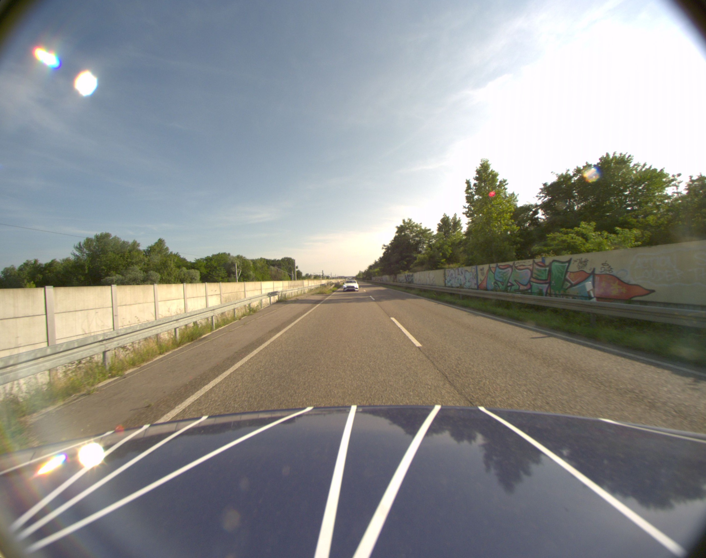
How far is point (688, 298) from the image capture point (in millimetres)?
6266

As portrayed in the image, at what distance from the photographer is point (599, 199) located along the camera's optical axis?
86.7 ft

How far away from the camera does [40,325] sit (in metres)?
9.01

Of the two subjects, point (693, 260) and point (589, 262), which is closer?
point (693, 260)

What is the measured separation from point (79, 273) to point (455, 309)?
8597 centimetres

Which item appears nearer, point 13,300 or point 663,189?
point 13,300

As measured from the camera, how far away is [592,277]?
8.79 m

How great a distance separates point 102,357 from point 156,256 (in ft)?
254

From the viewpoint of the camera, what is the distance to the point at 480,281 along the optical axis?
16614 millimetres

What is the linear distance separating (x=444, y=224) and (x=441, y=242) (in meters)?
5.44

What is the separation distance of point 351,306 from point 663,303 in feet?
38.3

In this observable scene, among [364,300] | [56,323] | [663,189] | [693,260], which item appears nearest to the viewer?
[693,260]

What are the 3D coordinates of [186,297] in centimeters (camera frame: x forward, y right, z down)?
(1696, -1147, 107)

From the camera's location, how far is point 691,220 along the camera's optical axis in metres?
19.9

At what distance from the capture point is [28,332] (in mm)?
8688

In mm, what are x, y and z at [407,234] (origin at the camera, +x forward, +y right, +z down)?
(46531, 10003, -8868)

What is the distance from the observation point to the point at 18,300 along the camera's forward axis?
27.8 ft

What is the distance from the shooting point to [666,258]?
664 centimetres

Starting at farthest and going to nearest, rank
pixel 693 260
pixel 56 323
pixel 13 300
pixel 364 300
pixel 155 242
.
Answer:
1. pixel 155 242
2. pixel 364 300
3. pixel 56 323
4. pixel 13 300
5. pixel 693 260

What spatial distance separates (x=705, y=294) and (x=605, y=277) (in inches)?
93.5

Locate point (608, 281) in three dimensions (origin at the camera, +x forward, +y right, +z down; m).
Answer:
(8.19, 8.40, -0.01)

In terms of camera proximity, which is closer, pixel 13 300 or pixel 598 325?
pixel 598 325

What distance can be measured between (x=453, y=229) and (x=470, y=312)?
4849 cm
